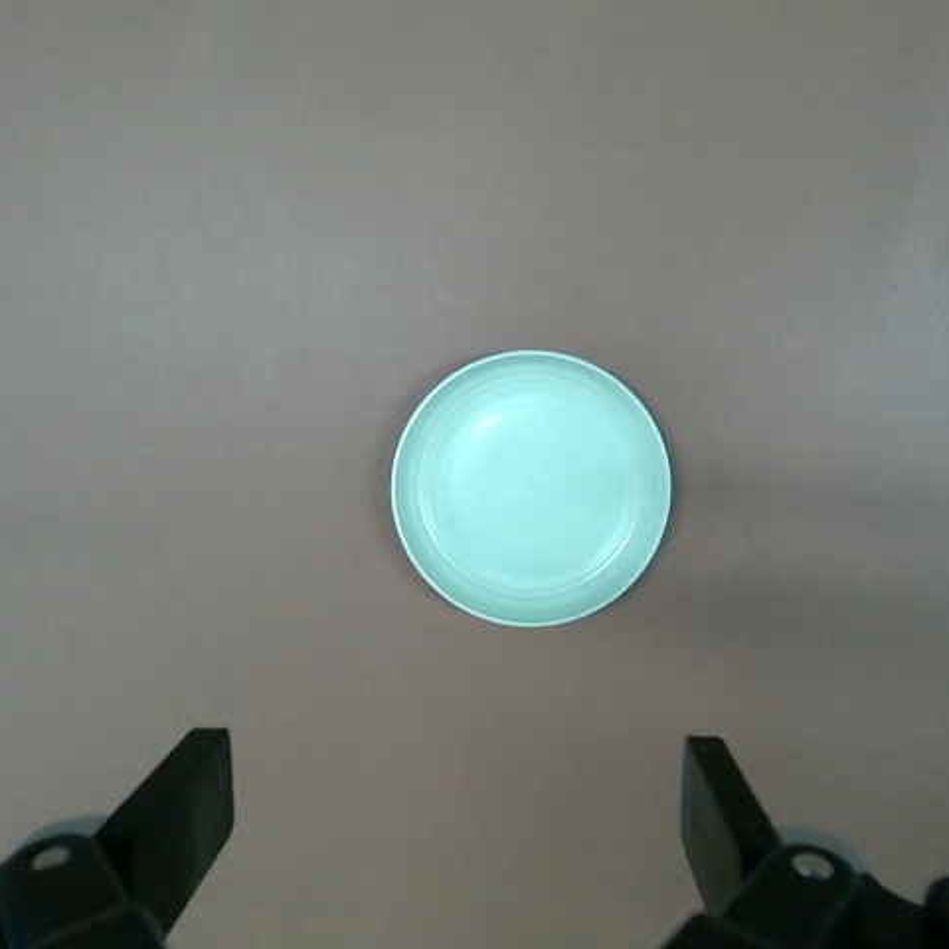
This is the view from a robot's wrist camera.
- What move in the plane normal to the approach direction makes the tool tip face the green plate at pixel (530, 465) head-on? I need it in metres. Just the number. Positive means right and up.
= (0.026, 0.039)
- Distance the end effector must still advance to draw even with the green plate at pixel (530, 465)? I need it in metres. Just the number.
= 0.407
